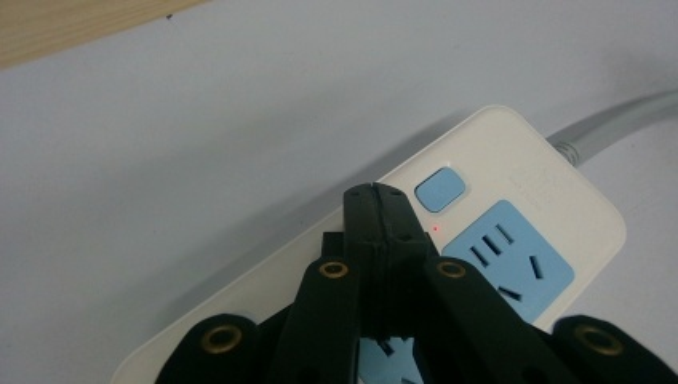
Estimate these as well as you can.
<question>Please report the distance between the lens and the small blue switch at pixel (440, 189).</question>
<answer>Approx. 12.1 cm.</answer>
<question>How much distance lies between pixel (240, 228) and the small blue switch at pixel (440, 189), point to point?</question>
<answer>Approx. 7.9 cm.</answer>
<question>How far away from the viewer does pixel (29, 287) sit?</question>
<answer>Approx. 12.5 cm.</answer>
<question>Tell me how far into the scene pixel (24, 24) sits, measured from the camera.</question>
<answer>Approx. 18.9 cm.</answer>
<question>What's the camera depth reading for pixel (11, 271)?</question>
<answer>Approx. 12.7 cm.</answer>
